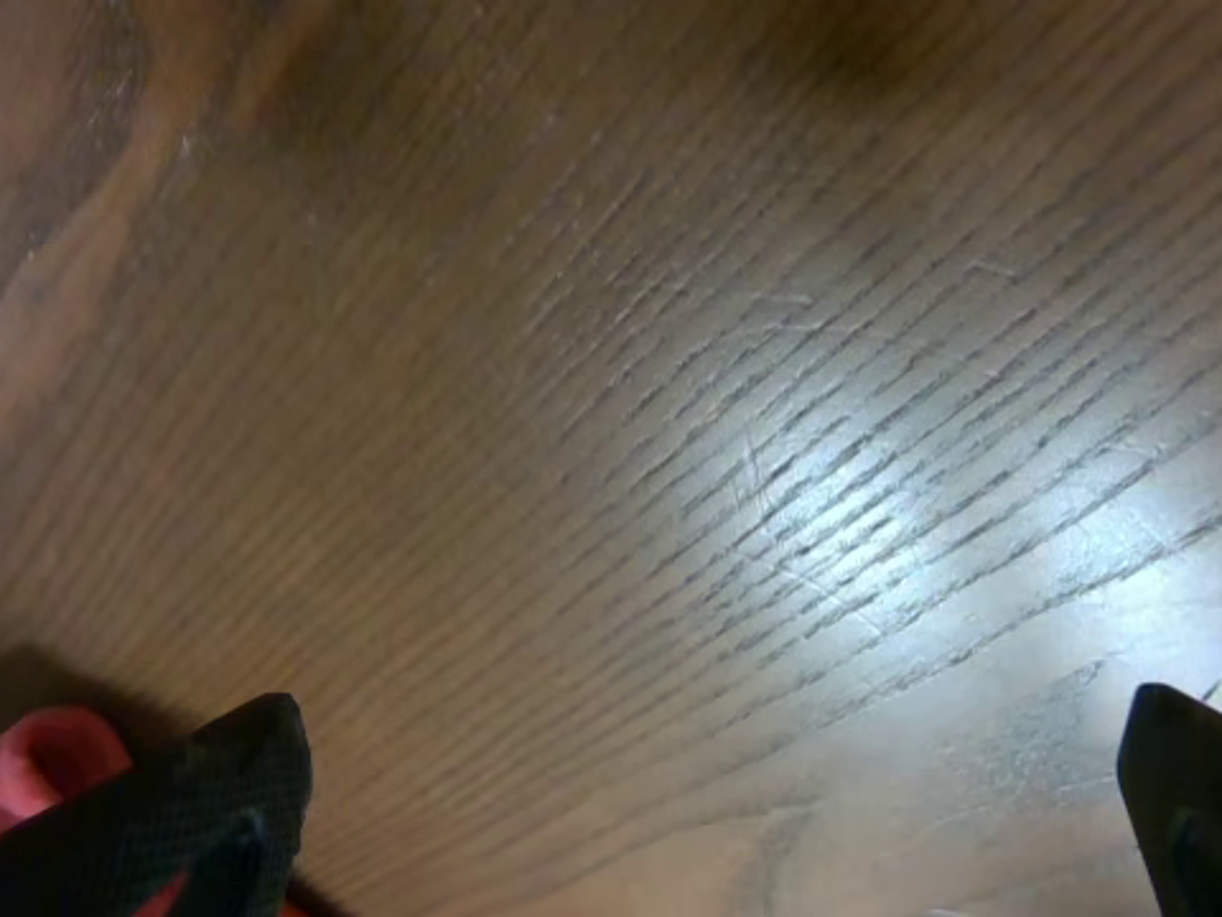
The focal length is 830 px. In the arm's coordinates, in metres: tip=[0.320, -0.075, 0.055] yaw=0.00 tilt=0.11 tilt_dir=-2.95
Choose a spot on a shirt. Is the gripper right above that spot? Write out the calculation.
Shirt: at (6, 762)
Going straight down, the gripper lands at: (748, 486)
Gap right in the image ≈ -0.182 m
Gap up in the image ≈ -0.085 m
Image right, in the arm's axes = (cos(yaw), sin(yaw)) = (cos(0.00), sin(0.00)) = (1.000, 0.000)
Image up, in the arm's axes = (-sin(yaw), cos(yaw)) = (0.000, 1.000)
Move = gap right × image right + gap up × image up = -0.182 × (1.000, 0.000) + (-0.085) × (0.000, 1.000) = (-0.182, -0.085) m
Target = tip + move = (0.320, -0.075) + (-0.182, -0.085) = (0.138, -0.160) m
Distance to move = √((-0.182)² + (-0.085)²) = 0.201 m
Lined up (within 0.02 m)? 0.201 ≥ 0.02, so no
